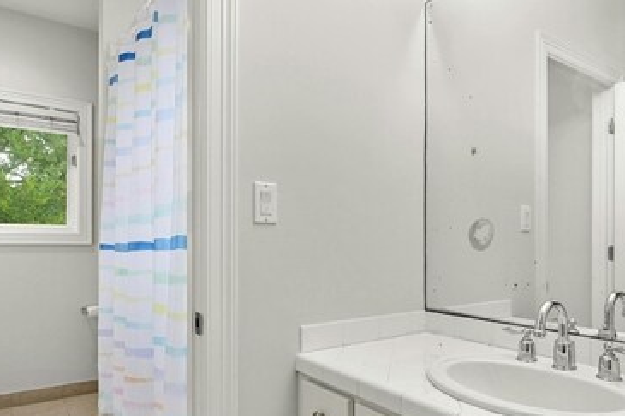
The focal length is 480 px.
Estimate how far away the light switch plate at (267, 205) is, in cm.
127.8
